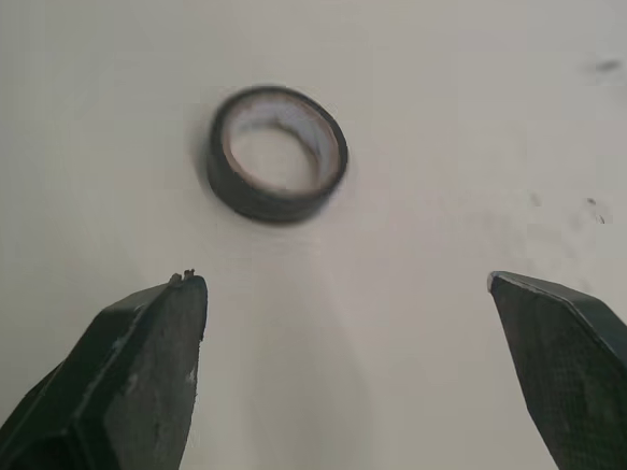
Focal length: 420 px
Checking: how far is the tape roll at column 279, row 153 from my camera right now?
6.3 inches
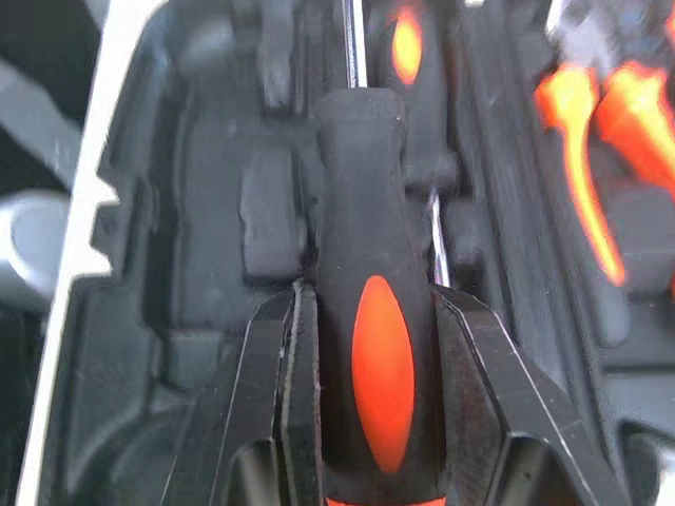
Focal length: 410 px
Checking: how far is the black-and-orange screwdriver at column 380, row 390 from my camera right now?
3.0 inches
